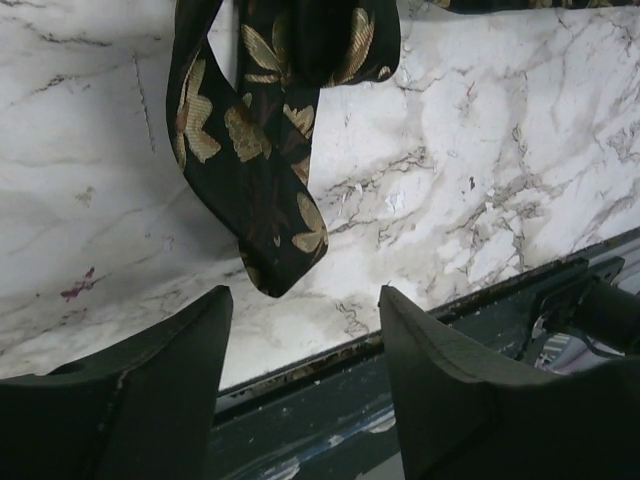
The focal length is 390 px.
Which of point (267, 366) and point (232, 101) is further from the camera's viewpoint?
point (267, 366)

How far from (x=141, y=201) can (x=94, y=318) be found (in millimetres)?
49

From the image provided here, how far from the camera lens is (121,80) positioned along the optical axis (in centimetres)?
12.3

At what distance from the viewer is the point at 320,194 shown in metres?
0.186

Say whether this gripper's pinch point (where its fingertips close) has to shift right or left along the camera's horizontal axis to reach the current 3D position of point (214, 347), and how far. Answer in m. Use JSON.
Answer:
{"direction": "left", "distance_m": 0.027}

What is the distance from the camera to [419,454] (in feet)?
0.291

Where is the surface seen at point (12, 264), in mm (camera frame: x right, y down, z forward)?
(-101, 6, 126)

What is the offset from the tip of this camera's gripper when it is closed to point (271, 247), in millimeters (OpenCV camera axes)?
(-11, -18, -12)

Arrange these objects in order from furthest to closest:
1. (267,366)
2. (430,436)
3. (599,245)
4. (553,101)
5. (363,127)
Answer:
(599,245) > (553,101) > (267,366) > (363,127) > (430,436)

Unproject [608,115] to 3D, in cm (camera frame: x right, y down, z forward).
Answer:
(23.9, -10.8, 32.4)

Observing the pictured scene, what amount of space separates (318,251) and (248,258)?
29 mm

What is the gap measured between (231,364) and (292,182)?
103 millimetres

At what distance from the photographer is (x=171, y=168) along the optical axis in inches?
5.60

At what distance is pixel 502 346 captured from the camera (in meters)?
0.383

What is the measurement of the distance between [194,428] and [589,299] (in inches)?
17.77

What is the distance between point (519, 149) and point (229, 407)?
247mm

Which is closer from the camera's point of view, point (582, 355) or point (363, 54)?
point (363, 54)

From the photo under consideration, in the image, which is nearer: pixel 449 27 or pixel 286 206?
pixel 286 206

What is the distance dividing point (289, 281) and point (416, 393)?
0.070 meters

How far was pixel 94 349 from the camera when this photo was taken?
15.3 cm

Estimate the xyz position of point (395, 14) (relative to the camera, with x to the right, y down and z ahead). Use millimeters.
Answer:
(25, -79, 133)

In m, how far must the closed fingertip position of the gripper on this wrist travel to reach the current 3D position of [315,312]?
0.070

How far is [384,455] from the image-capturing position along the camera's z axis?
32.8 centimetres

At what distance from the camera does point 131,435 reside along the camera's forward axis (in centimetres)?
6.9

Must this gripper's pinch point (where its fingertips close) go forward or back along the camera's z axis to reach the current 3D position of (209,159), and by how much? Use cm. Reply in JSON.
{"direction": "back", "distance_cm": 2.7}

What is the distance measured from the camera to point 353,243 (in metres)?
0.211

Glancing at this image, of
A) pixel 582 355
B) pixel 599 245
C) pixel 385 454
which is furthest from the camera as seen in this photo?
pixel 582 355
